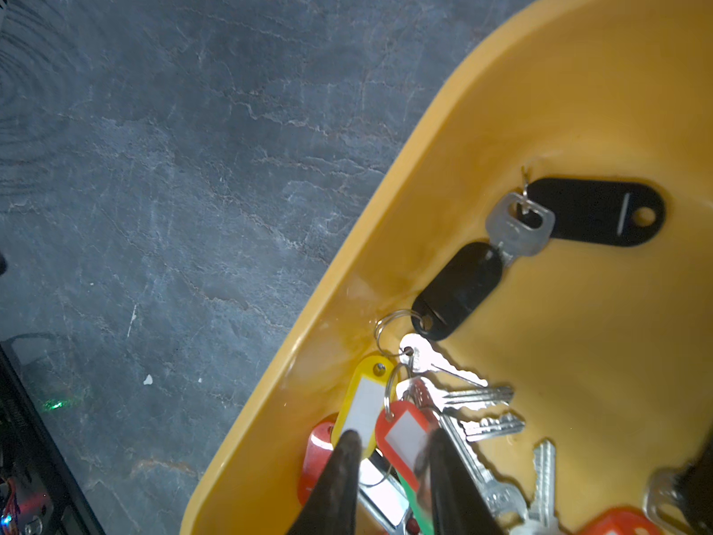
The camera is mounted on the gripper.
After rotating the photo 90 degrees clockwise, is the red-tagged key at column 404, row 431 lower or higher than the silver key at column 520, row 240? Higher.
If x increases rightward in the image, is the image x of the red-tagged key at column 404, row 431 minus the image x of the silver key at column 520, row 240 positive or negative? Negative.
